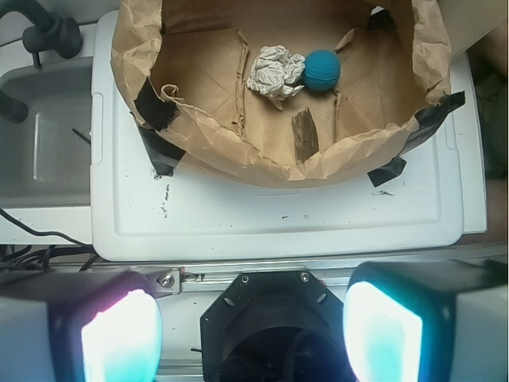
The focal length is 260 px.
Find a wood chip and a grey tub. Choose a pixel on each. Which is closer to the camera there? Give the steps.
Wood chip: pixel (305, 134), depth ≈ 26.7 cm
Grey tub: pixel (39, 135), depth ≈ 34.5 cm
Comparison: 26.7 < 34.5
Closer to the camera: wood chip
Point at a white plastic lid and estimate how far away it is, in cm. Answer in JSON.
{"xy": [277, 215], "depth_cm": 28.0}
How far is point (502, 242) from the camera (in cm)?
27.6
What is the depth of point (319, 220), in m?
0.279
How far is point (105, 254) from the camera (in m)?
0.280
